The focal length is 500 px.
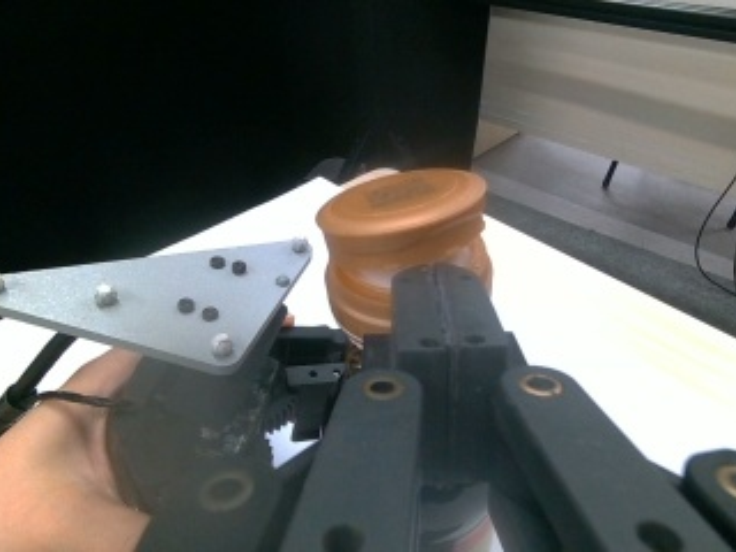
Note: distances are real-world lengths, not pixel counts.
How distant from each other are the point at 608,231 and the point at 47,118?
154.7cm

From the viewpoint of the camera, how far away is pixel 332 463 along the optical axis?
57 millimetres

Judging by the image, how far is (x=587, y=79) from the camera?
4.603ft

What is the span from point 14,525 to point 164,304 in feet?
0.312

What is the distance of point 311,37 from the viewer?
103.4cm

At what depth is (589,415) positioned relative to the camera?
2.49 inches

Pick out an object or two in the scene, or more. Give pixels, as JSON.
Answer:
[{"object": "brown cap", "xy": [401, 212]}]

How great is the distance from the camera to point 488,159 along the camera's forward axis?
207.8cm

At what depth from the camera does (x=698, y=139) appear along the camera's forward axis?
1.260m

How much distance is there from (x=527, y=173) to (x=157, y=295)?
199.4 cm

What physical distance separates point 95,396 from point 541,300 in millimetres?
384

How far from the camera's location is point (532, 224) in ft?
5.640

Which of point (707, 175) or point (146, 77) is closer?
point (146, 77)

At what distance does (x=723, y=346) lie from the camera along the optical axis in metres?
0.397

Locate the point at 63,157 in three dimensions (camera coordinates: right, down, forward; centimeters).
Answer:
(-51.6, -20.1, 86.5)

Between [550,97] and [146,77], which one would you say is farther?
[550,97]

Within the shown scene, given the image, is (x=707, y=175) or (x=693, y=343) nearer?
(x=693, y=343)

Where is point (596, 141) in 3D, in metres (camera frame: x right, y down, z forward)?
(0.693, -0.407, 1.479)
